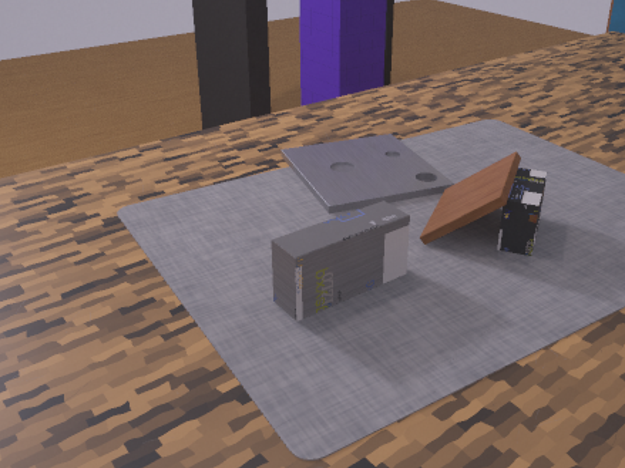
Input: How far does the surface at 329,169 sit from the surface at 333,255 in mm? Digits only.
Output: 270
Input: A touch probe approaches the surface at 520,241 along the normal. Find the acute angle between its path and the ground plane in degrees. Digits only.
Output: 0
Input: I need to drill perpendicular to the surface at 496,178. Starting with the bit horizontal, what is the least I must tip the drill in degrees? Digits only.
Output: 51
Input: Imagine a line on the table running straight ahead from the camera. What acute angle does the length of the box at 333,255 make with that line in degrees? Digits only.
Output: 56
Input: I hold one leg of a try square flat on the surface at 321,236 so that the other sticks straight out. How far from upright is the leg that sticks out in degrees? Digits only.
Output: 0
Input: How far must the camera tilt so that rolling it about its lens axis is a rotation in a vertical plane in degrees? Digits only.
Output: 30
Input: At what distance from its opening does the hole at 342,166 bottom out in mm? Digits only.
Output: 4
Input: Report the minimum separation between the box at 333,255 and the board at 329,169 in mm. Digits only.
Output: 104
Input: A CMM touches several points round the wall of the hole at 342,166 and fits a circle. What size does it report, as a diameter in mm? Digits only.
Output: 31
